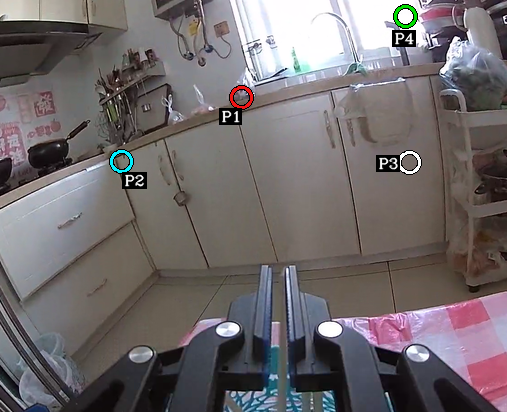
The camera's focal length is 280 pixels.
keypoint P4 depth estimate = 1116 mm.
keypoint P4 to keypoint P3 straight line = 974 mm.
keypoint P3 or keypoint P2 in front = Keypoint P3.
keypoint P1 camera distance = 1304 mm.
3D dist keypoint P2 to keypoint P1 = 680 mm.
